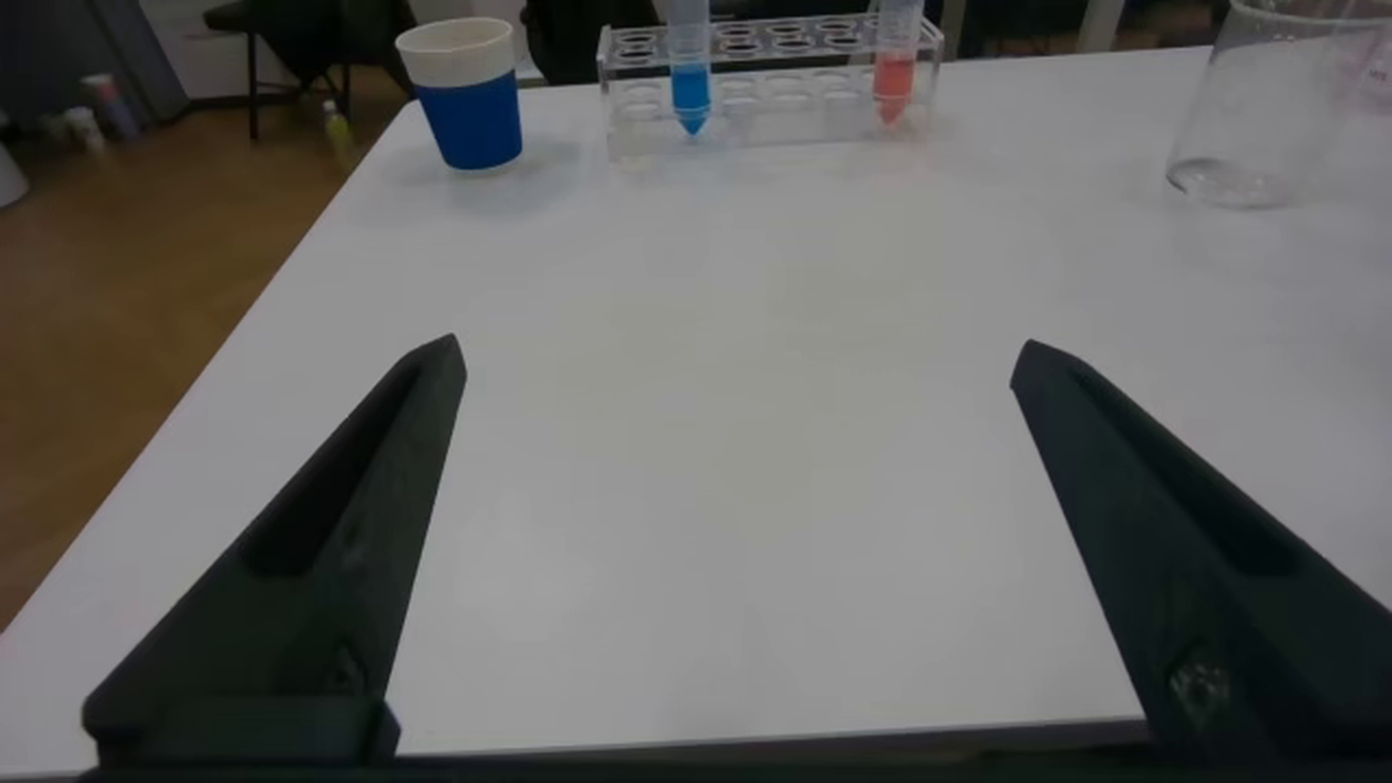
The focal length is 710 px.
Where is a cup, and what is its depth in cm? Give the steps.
Location: (481, 120)
Edges: (418, 100), (516, 92)
Apparent size = √((516 − 418)² + (100 − 92)²) = 98 px
Physical size ≈ 6.5 cm
Distance from the camera = focal length × physical size / apparent size = 710 × 6.5 / 98 = 47.1 cm
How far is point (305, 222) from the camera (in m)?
1.993
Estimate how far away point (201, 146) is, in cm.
245.7
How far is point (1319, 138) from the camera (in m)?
0.387
